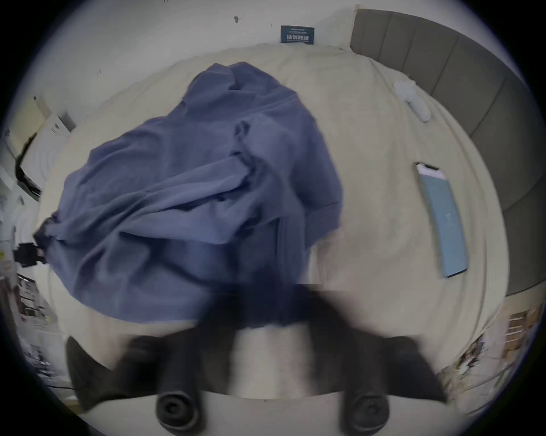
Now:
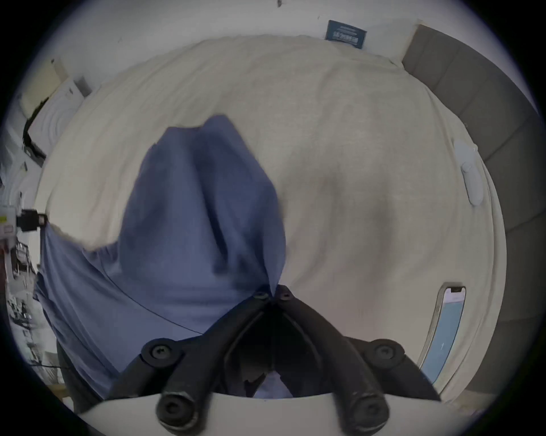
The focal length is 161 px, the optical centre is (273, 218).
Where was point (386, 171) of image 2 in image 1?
[330, 101]
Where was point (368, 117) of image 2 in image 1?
[313, 80]
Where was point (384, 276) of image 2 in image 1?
[348, 150]
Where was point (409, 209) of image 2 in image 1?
[355, 118]
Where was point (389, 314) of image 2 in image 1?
[368, 176]
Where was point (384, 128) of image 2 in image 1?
[327, 83]
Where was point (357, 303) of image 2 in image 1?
[333, 166]
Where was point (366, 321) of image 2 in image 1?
[349, 180]
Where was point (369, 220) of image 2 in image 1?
[323, 123]
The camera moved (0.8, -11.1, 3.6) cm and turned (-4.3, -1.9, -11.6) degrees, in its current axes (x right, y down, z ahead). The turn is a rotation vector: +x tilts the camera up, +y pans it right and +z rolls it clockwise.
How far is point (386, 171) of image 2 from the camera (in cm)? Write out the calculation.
Match in image 1: (330, 101)
Lens distortion: too large to triangulate
Estimated depth ≈ 13.0 cm
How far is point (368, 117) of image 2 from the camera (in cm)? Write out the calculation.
Match in image 1: (313, 80)
Lens distortion: too large to triangulate
Estimated depth ≈ 15.1 cm
